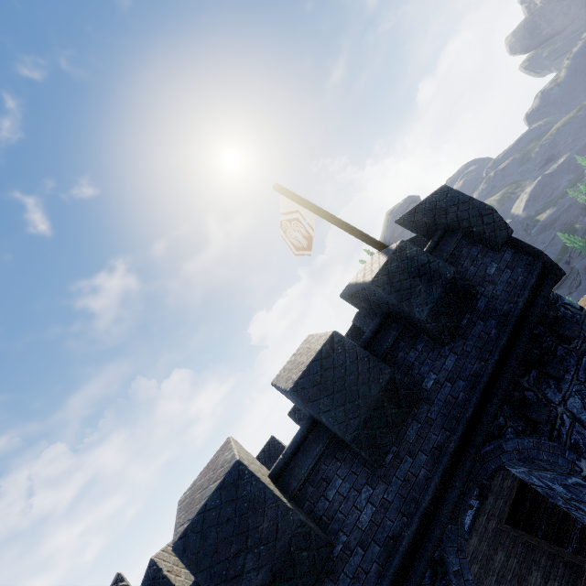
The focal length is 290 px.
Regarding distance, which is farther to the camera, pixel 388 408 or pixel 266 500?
pixel 388 408

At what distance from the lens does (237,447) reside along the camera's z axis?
5.06 metres

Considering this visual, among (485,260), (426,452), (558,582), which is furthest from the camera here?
(558,582)

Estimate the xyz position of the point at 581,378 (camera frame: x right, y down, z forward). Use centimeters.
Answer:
(570, 169, 578)

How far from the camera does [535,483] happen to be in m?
6.52

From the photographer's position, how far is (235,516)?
4074mm

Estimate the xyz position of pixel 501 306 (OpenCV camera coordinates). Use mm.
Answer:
(4232, 270, 5953)

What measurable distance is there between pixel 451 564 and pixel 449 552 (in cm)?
14

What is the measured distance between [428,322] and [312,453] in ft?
10.00

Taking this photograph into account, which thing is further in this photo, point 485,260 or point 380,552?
point 485,260

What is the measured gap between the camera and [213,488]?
14.0 feet

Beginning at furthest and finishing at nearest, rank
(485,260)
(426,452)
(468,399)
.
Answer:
(485,260) > (468,399) > (426,452)

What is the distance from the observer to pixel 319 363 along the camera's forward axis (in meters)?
4.98

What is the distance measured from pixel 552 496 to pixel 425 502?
4.34m

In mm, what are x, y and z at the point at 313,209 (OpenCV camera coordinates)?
(605, -2460, 8602)

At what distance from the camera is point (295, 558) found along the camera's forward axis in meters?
3.94

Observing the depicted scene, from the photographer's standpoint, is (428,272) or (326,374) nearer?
(326,374)

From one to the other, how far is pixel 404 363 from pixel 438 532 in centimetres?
252

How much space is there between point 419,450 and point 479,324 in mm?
2699

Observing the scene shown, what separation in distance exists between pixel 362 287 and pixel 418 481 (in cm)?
341

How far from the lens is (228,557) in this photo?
12.7 ft

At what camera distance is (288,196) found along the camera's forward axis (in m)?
8.90

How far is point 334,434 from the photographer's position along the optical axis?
492 cm
